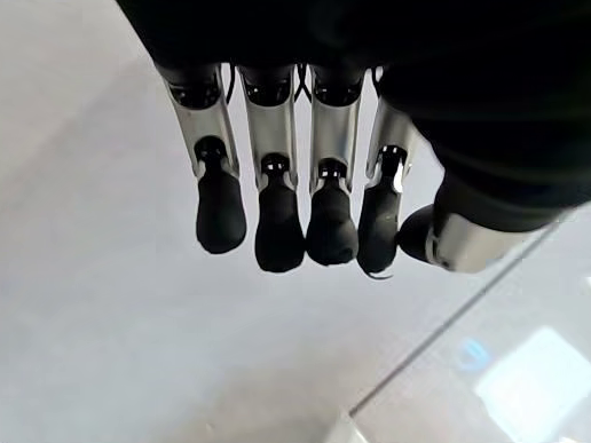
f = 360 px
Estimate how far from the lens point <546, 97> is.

4.7cm

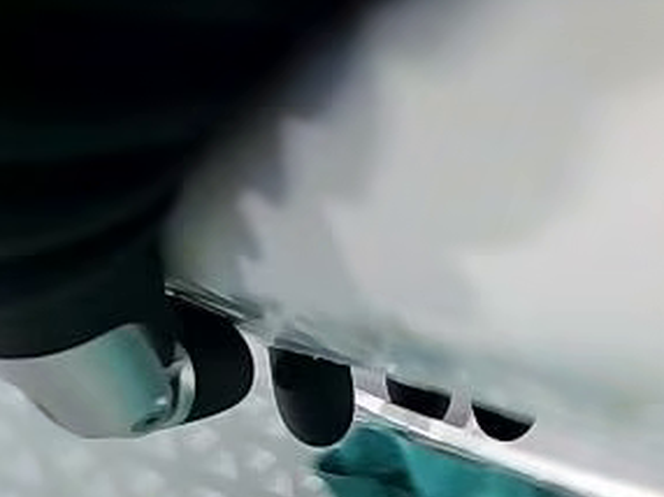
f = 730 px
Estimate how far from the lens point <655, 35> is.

6.7cm

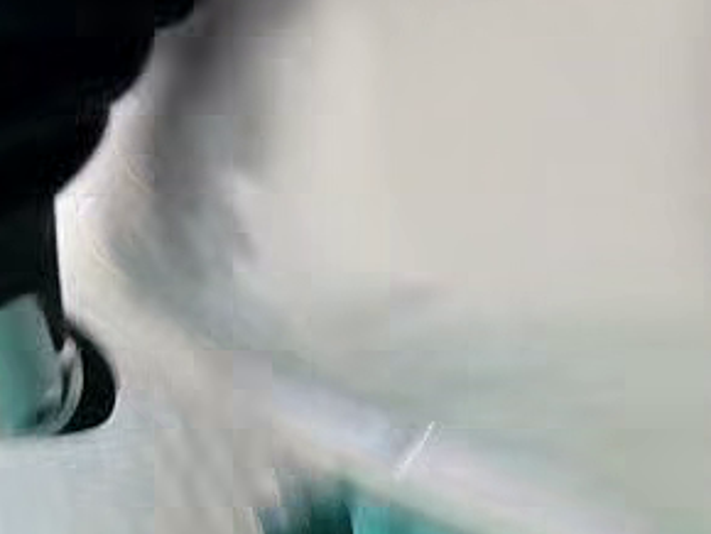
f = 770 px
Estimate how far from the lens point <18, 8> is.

6.2cm

